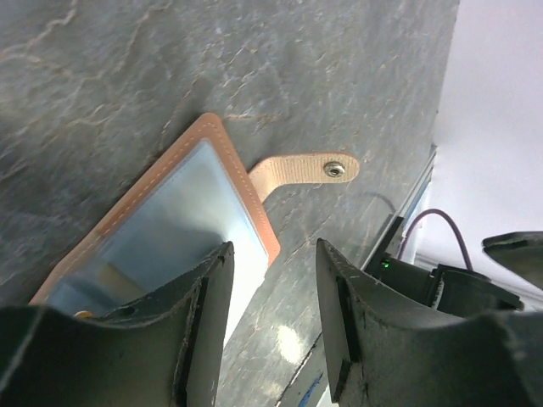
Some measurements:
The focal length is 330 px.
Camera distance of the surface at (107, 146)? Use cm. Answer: 9.8 cm or so.
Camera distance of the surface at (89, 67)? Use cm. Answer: 8.8 cm or so.
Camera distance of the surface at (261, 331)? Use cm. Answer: 22.0 cm or so.
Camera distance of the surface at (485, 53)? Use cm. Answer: 47.7 cm or so.
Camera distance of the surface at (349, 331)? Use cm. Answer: 7.7 cm or so.
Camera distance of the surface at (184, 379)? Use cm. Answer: 7.0 cm or so.
